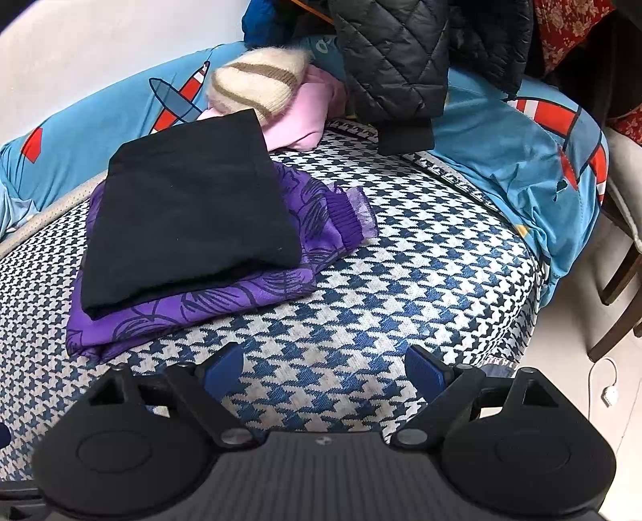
is the fluffy cream striped hat at [256, 80] more distant from the lens than the ribbed purple cuff at [345, 216]
=> Yes.
How far off is the spot at [146, 390] from the quilted black jacket sleeve at [393, 59] in cm? Just the number.
=> 32.4
please estimate depth for the spot at [523, 256]
In cm, please. Just the number.
=> 28.3
Along the camera's depth axis, how much farther is the spot at [350, 376] than the spot at [146, 390] in cm? Just the number.
=> 13.4
please estimate depth for the spot at [274, 330]
In cm, please. Just the number.
=> 22.9
depth from camera for the quilted black jacket sleeve at [393, 59]
In cm, please. Just the number.
=> 23.4
Looking at this photo, what's the depth of the spot at [367, 23] in cm? Just the number.
=> 21.9
What depth does the camera see the spot at [79, 373] at in cm? Just the number.
=> 20.0
